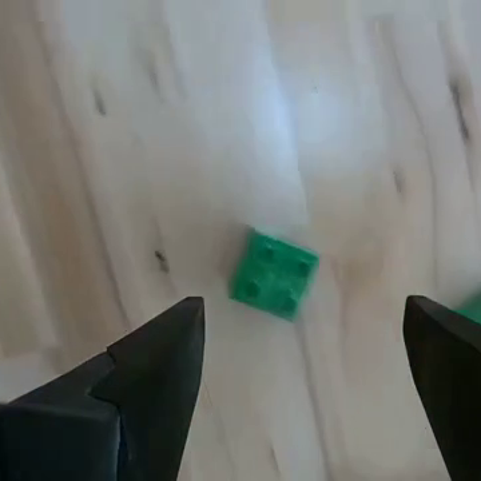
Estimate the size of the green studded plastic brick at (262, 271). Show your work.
Actual size ≈ 3.1 cm
Opposite edges: (239, 263), (306, 287)
Size in the image = √((306 - 239)² + (287 - 263)²) = 71 px
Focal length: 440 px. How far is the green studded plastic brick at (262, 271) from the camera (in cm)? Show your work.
Distance from the camera = focal length · actual size / size in the image = 440 · 3.1 / 71 = 19.2 cm
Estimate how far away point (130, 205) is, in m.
0.201
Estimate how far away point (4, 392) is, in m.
0.212
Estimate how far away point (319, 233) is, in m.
0.208
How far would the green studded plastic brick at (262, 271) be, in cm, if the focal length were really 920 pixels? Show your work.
Distance from the camera = focal length · actual size / size in the image = 920 · 3.1 / 71 = 40.2 cm
